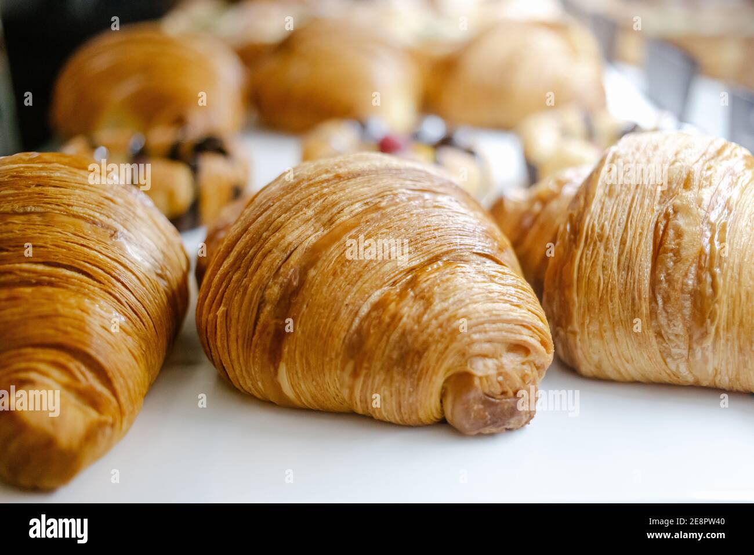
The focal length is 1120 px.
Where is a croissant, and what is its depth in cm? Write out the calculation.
Location: (374, 298)
Edges: (208, 253), (552, 349)
Span in the image = √((552 − 208)² + (349 − 253)²) = 357 px
Real span ≈ 10.5 cm
Depth = focal length × real span ÷ span in the image = 1120 × 10.5 ÷ 357 = 32.9 cm
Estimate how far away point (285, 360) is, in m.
0.332
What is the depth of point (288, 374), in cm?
33.3
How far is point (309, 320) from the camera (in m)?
0.327
